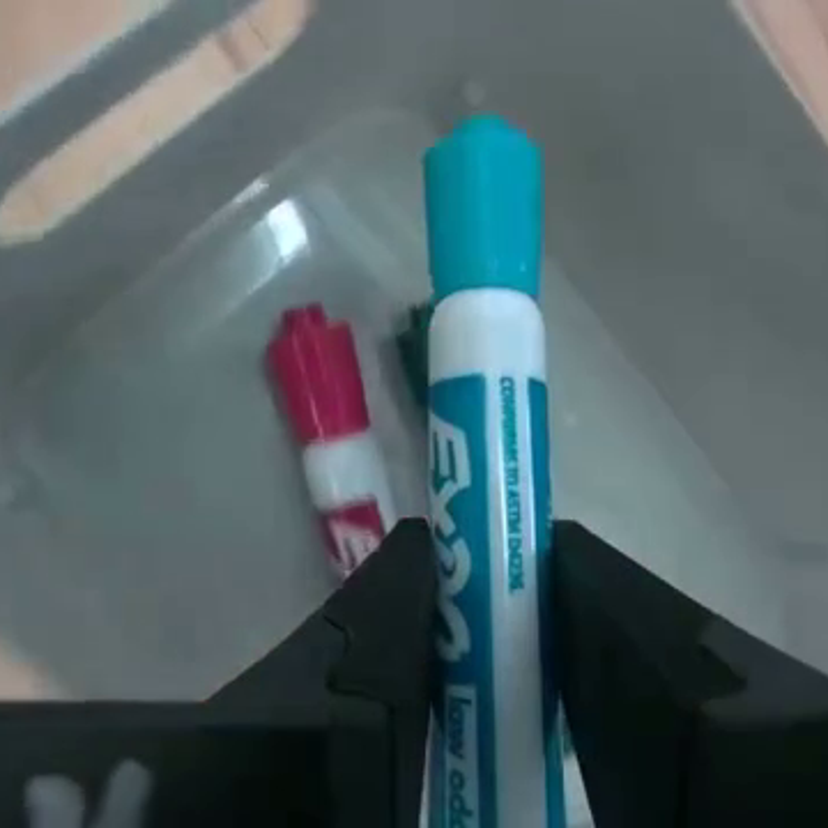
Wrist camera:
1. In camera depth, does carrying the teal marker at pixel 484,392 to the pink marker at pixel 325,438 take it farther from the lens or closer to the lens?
Farther.
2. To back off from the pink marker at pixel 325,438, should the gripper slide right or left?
Right.
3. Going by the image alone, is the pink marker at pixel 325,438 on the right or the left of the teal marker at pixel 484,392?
Left.
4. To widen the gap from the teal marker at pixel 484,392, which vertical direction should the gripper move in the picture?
Down.
